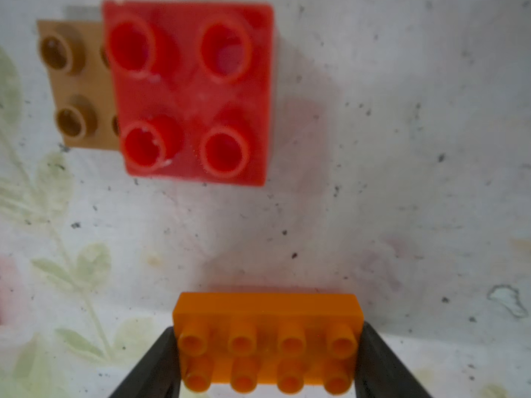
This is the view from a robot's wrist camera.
Does the orange oblong lego brick at (x=283, y=341) miss out on being the more distant of it and the red square from the lens? -> no
To keep a tool well away from the orange oblong lego brick at (x=283, y=341), on which side of the red square should it wait, right or left in the image? -> left
If the orange oblong lego brick at (x=283, y=341) were moved slightly leftward in the frame, would it get farther from the red square in the image? -> no
Were both items moved onto the same ray from the camera without changing their distances, which would be the occluder, the orange oblong lego brick at (x=283, y=341) or the red square? -> the red square
